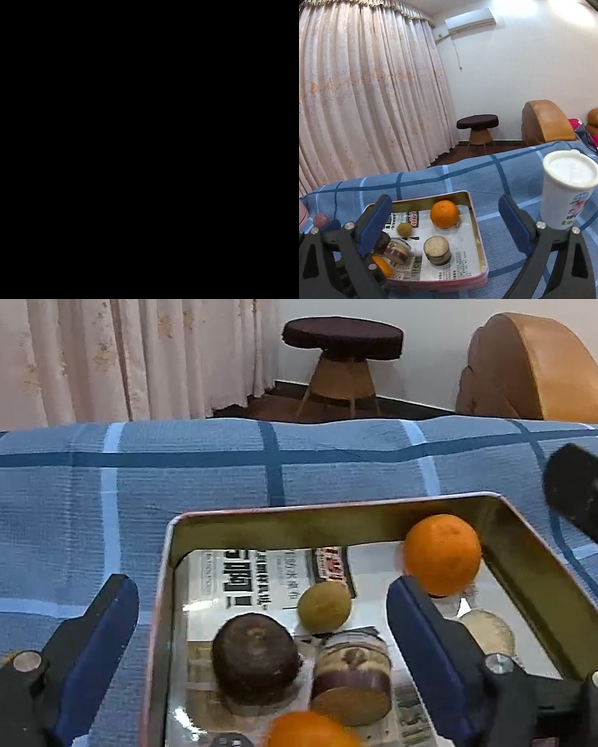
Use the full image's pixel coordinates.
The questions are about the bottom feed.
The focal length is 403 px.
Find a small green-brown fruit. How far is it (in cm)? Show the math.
Pixel: (323, 606)
Endpoints: (298, 615), (351, 601)
Size in pixels = sqrt((351 - 298)^2 + (615 - 601)^2) = 55 px
True size: about 2.8 cm
Distance from the camera = focal length * true size / size in pixels = 403 * 2.8 / 55 = 20.5 cm
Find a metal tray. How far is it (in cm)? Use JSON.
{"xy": [563, 593], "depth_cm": 15.6}
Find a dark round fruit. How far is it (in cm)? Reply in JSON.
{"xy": [255, 656], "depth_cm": 15.7}
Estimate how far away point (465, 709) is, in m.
0.06
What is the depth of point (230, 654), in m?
0.16
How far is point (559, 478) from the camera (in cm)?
8.9
